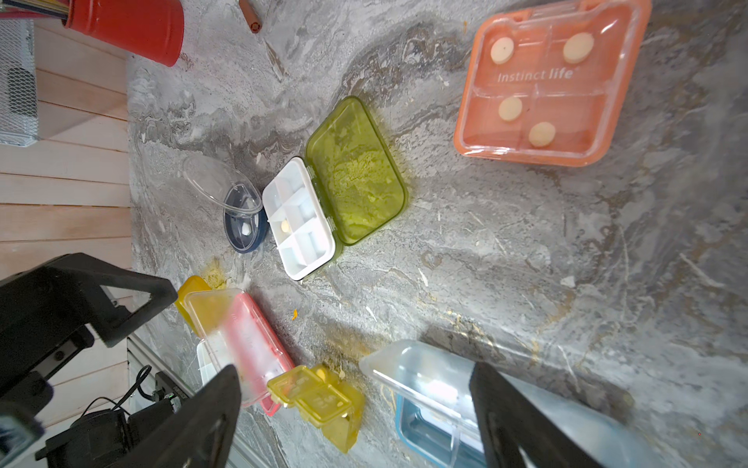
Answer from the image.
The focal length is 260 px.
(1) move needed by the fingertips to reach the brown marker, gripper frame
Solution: left 11.4 centimeters; up 15.0 centimeters; forward 27.7 centimeters
